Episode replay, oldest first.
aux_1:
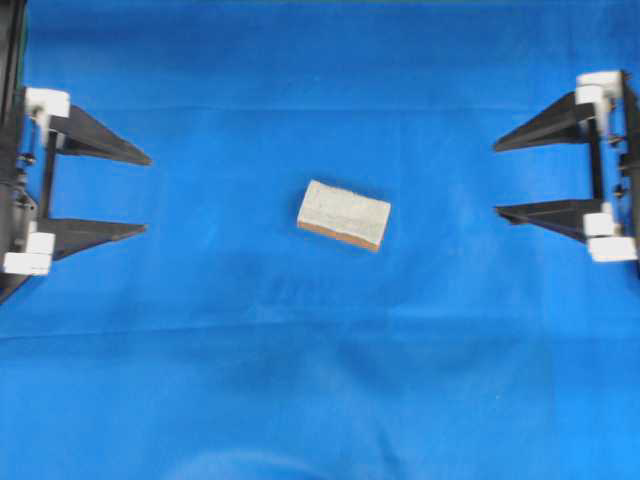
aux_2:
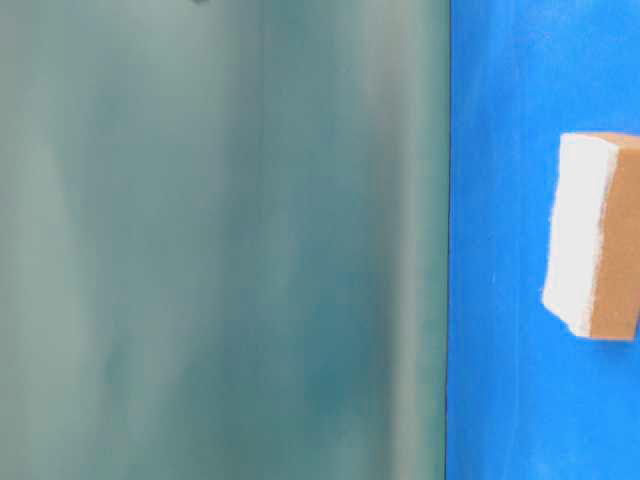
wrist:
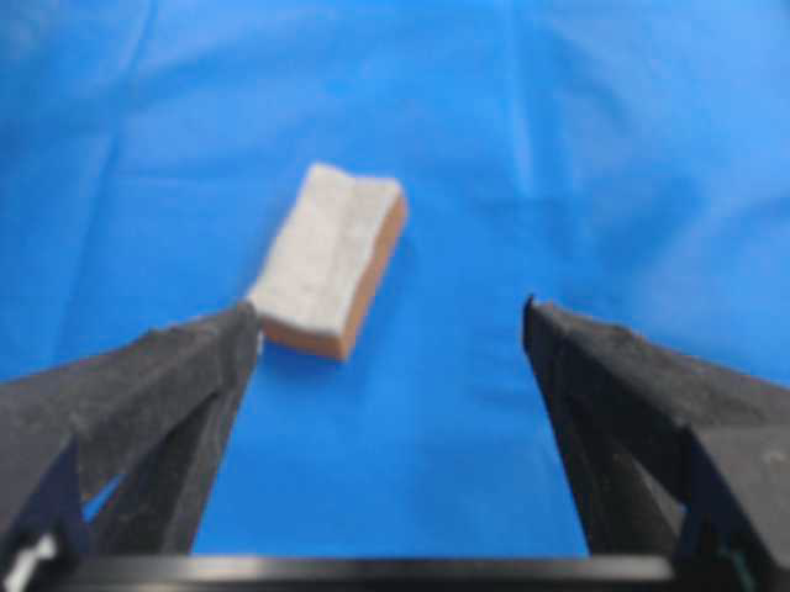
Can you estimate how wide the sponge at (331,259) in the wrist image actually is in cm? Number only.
6.2
